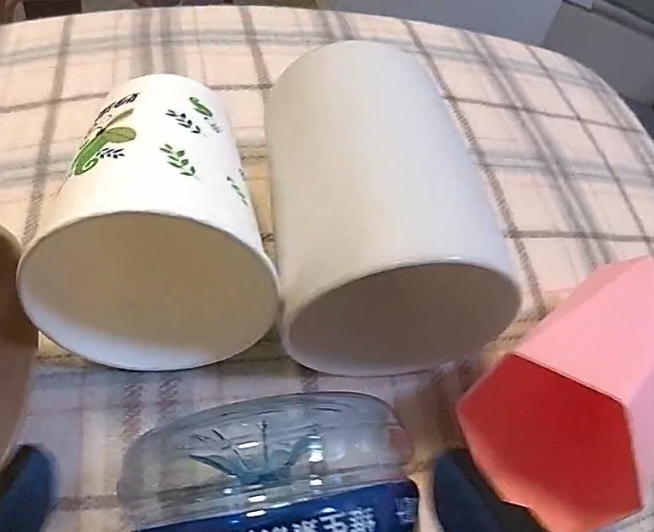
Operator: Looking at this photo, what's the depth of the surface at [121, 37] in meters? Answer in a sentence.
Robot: Judging by eye, the surface at [121, 37] is 0.253 m from the camera.
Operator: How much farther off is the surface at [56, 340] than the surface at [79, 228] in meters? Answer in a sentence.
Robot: Along the optical axis, the surface at [56, 340] is offset behind the surface at [79, 228] by 0.029 m.
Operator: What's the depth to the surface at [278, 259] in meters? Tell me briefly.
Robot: The surface at [278, 259] sits 0.144 m from the camera.
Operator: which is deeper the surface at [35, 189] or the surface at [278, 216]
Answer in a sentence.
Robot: Ranking the surface at [35, 189] and the surface at [278, 216] by depth, the farther comes out as the surface at [35, 189].
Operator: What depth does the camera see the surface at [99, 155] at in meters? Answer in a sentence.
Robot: From the viewpoint of this photo, the surface at [99, 155] is 0.127 m away.
